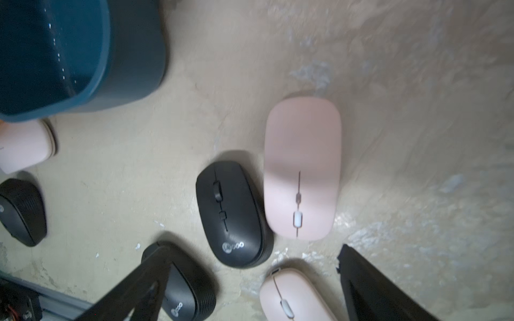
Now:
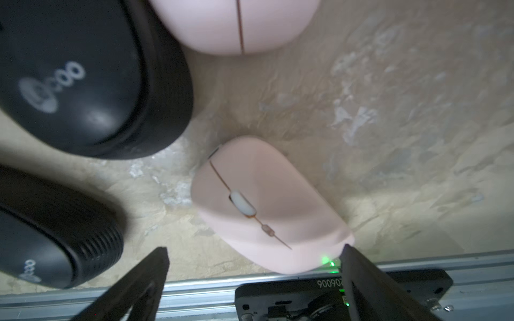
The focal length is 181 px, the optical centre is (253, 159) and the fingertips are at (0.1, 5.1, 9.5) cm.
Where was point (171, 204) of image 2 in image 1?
[244, 291]
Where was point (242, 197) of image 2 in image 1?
[287, 305]
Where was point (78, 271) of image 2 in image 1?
[195, 316]
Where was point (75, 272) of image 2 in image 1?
[194, 316]
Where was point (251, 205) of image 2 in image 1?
[291, 311]
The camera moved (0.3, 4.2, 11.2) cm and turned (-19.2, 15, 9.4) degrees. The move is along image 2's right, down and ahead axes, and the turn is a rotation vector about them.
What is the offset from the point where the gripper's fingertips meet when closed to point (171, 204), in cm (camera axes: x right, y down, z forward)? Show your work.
Same point in image 1: (244, 291)
Lens distortion: small
Without the rotation = (244, 291) rotated by (19.2, -15, -9.4) degrees = (215, 220)
Parallax in x = 215 − 171 = 44 px
Pixels from centre = 215 − 253 = -38 px
Depth = (focal length × move right − pixels from centre × move ahead) ÷ parallax = (181 × 0.3 − (-38) × 11.2) ÷ 44 = (54.3 − (-425.6)) ÷ 44 = 479.9 ÷ 44 = 10.9 cm
Right of the camera ≈ -5.0 cm
Down from the camera ≈ 2.5 cm
Offset = (right, down, depth) − fingertips = (-5.0, 2.5, 10.9) − (0.1, 5.1, 9.5) = (-5.1, -2.6, 1.4) cm
Between the fingers? no
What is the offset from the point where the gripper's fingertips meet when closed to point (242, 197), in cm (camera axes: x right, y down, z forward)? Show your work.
Same point in image 1: (287, 305)
Lens distortion: small, but non-square pixels can throw off triangulation
Estimated depth ≈ 8.6 cm
Right of the camera = (x − centre x) × depth ÷ focal length = (242 − 253) × 8.6 ÷ 181 = -0.5 cm
Down from the camera = (y − centre y) × depth ÷ focal length = (197 − 159) × 8.6 ÷ 181 = 1.8 cm
Offset = (right, down, depth) − fingertips = (-0.5, 1.8, 8.6) − (0.1, 5.1, 9.5) = (-0.6, -3.3, -0.9) cm
Between the fingers? no
